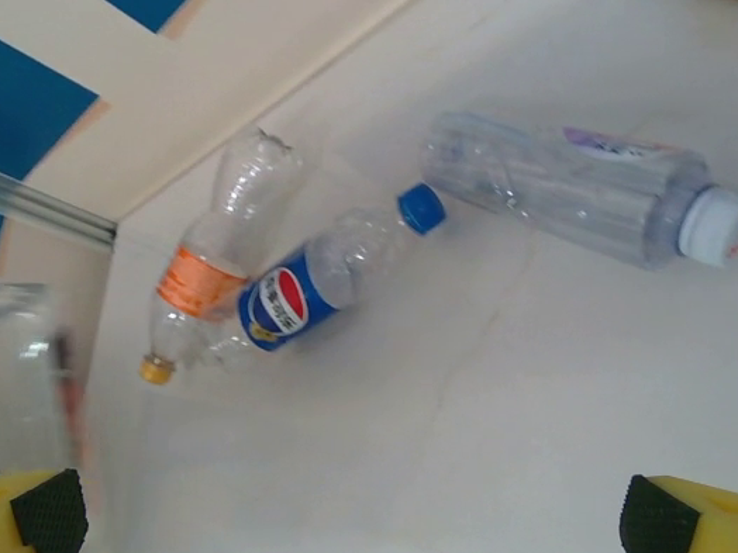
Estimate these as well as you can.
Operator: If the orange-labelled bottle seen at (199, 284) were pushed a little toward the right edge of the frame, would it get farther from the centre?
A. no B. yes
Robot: A. no
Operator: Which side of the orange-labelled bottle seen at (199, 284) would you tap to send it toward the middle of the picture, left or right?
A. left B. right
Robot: A. left
